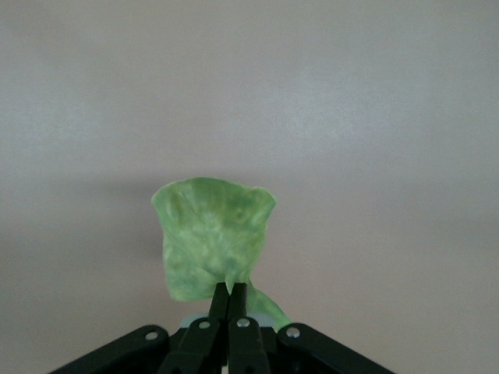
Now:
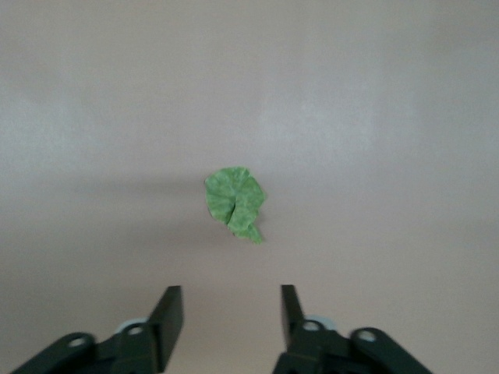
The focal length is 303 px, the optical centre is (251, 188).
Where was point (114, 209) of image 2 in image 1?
[139, 181]
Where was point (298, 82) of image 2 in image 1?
[343, 34]
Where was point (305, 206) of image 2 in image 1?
[350, 174]
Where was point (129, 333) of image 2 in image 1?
on the gripper
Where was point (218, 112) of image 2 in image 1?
[254, 70]
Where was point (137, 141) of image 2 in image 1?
[164, 105]
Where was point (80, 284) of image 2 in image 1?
[105, 263]
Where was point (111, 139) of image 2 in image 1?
[135, 103]
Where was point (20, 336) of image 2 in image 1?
[44, 319]
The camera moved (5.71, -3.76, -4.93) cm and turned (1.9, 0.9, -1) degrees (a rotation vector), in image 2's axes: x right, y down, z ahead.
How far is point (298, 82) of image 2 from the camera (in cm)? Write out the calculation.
Same point in image 1: (343, 34)
Lens distortion: small
Corrected for the turn = (343, 34) rotated by (-1.9, -0.9, 1) degrees = (339, 49)
Disparity in x = 339 - 298 = 41 px
Pixels from centre = 339 - 251 = 88 px
Depth = (focal length · move right - pixels from centre · move ahead) / disparity = (303 · 5.71 - 88 · (-4.93)) / 41 = (1730.13 - (-433.84)) / 41 = 2163.97 / 41 = 52.8 cm
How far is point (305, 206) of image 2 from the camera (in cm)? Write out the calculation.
Same point in image 1: (350, 174)
Lens distortion: small
Corrected for the turn = (350, 174) rotated by (-1.9, -0.9, 1) degrees = (345, 186)
Disparity in x = 345 - 305 = 40 px
Pixels from centre = 345 - 251 = 94 px
Depth = (focal length · move right - pixels from centre · move ahead) / disparity = (303 · 5.71 - 94 · (-4.93)) / 40 = (1730.13 - (-463.42)) / 40 = 2193.55 / 40 = 54.8 cm
